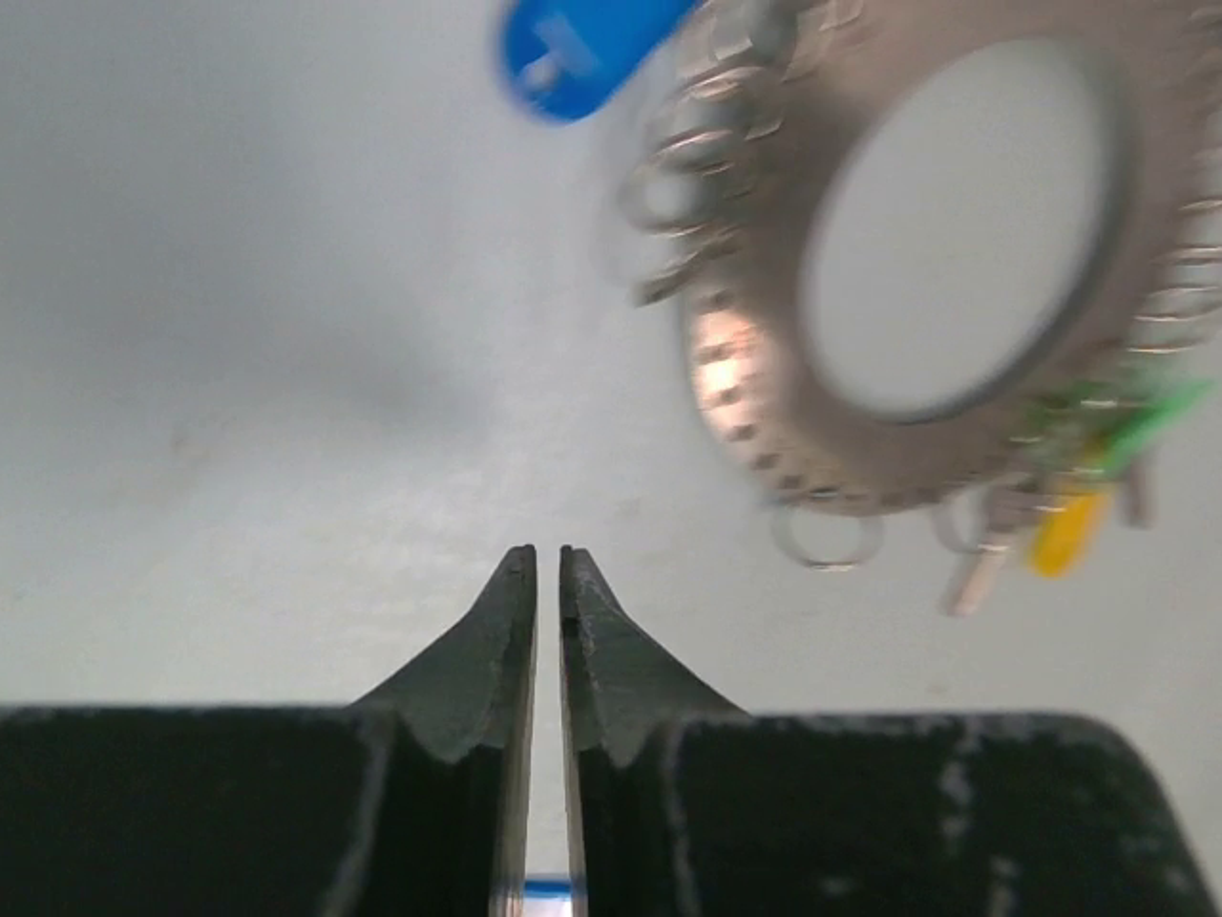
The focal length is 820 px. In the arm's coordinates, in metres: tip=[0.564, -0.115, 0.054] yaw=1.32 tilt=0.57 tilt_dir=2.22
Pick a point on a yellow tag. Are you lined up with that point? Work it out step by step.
Yellow tag: pixel (1070, 526)
Going straight down, the gripper lands at: (497, 496)
Error right in the image ≈ 0.178 m
Error up in the image ≈ -0.041 m
Image right, in the arm's axes = (cos(yaw), sin(yaw)) = (cos(1.32), sin(1.32)) = (0.248, 0.969)
Image up, in the arm's axes = (-sin(yaw), cos(yaw)) = (-0.969, 0.248)
Move = error right × image right + error up × image up = 0.178 × (0.248, 0.969) + (-0.041) × (-0.969, 0.248) = (0.084, 0.162) m
Goal = tip + move = (0.564, -0.115) + (0.084, 0.162) = (0.648, 0.047) m
Length of the move = √(0.084² + 0.162²) = 0.182 m
Lined up (within 0.02 m)? 0.182 ≥ 0.02, so no
